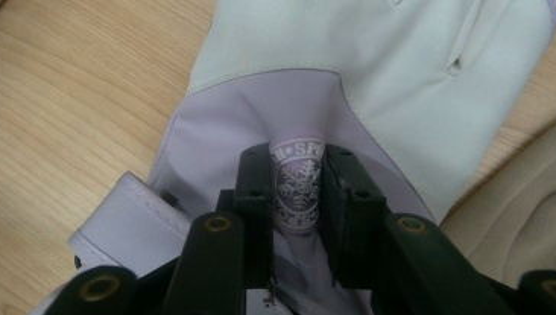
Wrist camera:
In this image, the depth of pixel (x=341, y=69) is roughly 5.0 inches.
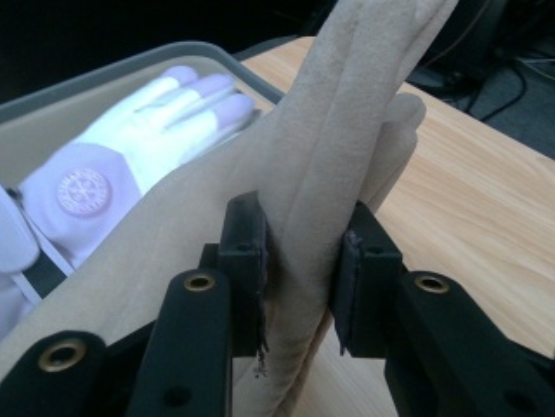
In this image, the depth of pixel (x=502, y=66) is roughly 64.1 inches.
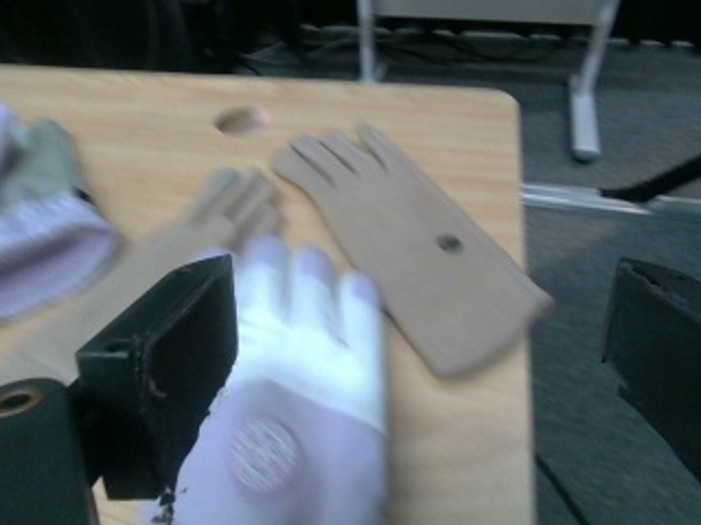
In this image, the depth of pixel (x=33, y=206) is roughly 12.7 inches.
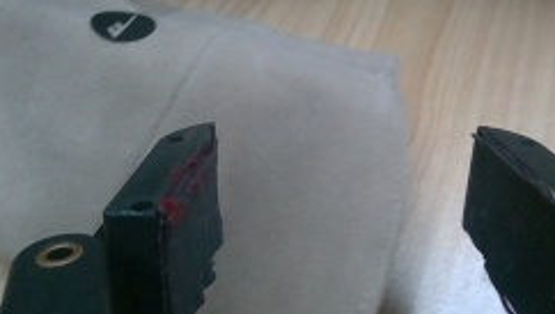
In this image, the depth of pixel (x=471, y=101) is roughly 6.1 inches.
